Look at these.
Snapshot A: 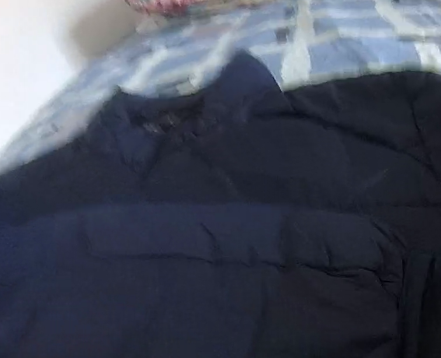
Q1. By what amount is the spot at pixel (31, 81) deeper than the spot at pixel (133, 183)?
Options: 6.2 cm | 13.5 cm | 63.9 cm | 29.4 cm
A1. 63.9 cm

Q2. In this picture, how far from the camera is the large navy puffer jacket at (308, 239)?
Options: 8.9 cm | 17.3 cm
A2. 17.3 cm

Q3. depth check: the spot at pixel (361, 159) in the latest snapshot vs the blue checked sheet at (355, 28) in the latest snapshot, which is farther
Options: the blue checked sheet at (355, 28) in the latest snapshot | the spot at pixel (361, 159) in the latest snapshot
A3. the blue checked sheet at (355, 28) in the latest snapshot

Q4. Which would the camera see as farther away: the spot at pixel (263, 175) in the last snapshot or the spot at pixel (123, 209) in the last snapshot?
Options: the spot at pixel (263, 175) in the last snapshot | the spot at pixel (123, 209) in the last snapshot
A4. the spot at pixel (123, 209) in the last snapshot

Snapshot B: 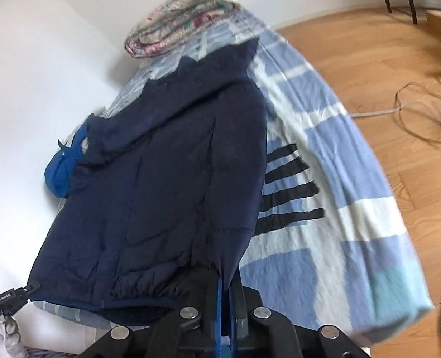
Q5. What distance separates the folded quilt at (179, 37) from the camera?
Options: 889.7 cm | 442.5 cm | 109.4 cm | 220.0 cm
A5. 109.4 cm

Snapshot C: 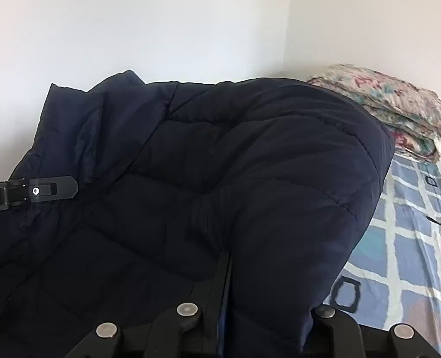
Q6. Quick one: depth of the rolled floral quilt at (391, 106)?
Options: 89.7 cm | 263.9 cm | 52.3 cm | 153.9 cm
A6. 89.7 cm

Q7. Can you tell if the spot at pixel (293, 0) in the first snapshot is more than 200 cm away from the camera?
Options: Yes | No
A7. No

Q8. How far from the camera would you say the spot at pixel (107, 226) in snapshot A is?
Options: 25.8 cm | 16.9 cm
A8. 25.8 cm

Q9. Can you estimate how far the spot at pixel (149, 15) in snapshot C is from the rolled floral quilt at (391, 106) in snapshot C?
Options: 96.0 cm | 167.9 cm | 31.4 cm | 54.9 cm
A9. 96.0 cm

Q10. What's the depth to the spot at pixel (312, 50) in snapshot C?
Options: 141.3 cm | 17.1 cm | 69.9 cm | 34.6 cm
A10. 141.3 cm

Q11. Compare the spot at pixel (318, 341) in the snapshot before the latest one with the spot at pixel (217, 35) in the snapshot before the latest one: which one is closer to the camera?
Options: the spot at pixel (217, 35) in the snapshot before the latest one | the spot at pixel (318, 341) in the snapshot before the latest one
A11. the spot at pixel (318, 341) in the snapshot before the latest one

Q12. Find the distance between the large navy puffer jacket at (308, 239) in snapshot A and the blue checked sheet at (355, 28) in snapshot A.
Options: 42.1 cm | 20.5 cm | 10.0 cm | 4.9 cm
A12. 42.1 cm

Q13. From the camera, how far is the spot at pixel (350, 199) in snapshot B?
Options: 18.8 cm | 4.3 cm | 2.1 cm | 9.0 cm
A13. 18.8 cm

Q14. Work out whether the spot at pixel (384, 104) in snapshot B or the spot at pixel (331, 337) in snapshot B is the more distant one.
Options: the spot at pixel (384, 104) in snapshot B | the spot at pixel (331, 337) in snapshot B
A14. the spot at pixel (384, 104) in snapshot B

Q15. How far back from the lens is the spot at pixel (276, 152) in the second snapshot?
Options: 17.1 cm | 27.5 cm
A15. 27.5 cm

